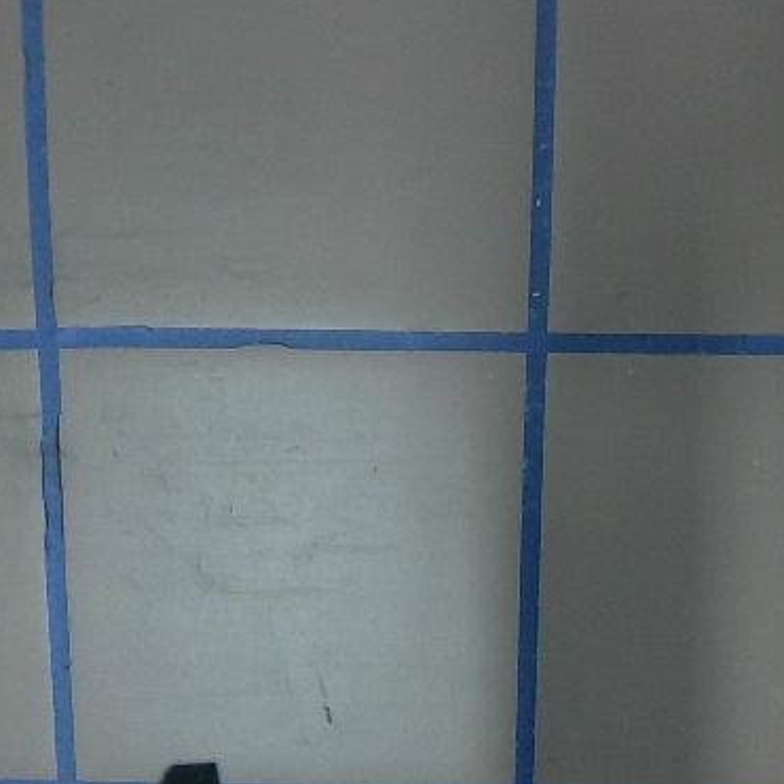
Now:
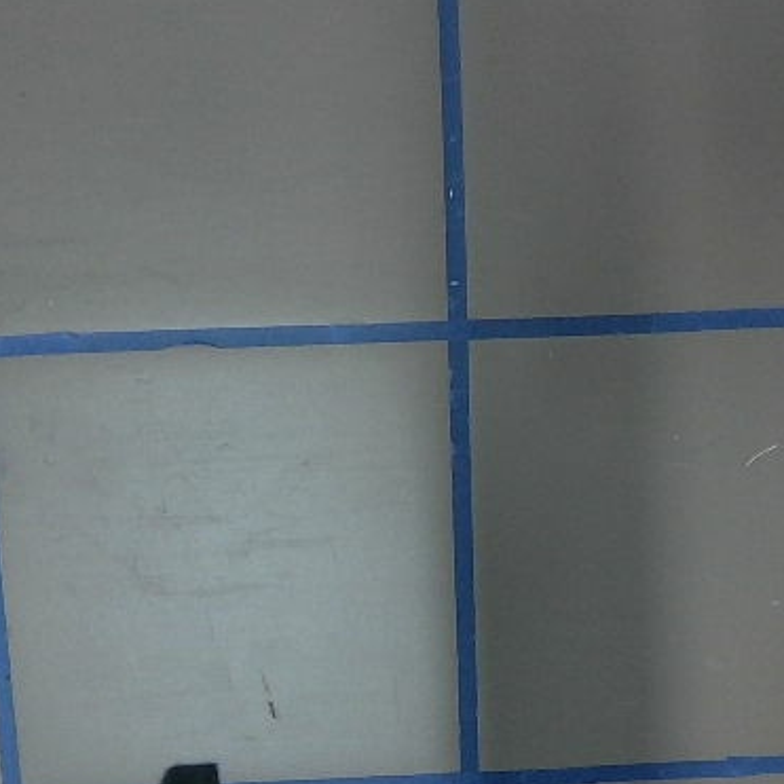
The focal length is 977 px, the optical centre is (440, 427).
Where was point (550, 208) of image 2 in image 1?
[639, 221]
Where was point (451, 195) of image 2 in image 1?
[538, 204]
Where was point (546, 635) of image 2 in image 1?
[609, 655]
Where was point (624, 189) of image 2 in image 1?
[717, 205]
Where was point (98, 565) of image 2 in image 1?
[162, 560]
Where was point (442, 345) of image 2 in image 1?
[520, 357]
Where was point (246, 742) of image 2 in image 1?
[300, 746]
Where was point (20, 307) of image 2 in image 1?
[96, 299]
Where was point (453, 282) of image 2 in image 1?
[534, 293]
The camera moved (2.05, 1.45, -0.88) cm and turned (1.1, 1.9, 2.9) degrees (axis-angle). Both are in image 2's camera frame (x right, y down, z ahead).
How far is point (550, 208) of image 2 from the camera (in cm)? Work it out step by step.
Same point in image 1: (639, 221)
Lens distortion: small
Corrected for the turn = (639, 221) rotated by (-1.1, -1.9, -2.9) degrees = (595, 233)
Disparity in x = 595 - 550 = 45 px
Pixels from centre = 595 - 440 = 155 px
Depth = (focal length · move right - pixels from centre · move ahead) / disparity = (977 · 2.05 - 155 · (-0.88)) / 45 = (2002.85 - (-136.4)) / 45 = 2139.25 / 45 = 47.5 cm
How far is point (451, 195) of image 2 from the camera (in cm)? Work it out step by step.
Same point in image 1: (538, 204)
Lens distortion: small
Corrected for the turn = (538, 204) rotated by (-1.1, -1.9, -2.9) degrees = (494, 220)
Disparity in x = 494 - 451 = 43 px
Pixels from centre = 494 - 440 = 54 px
Depth = (focal length · move right - pixels from centre · move ahead) / disparity = (977 · 2.05 - 54 · (-0.88)) / 43 = (2002.85 - (-47.52)) / 43 = 2050.37 / 43 = 47.7 cm
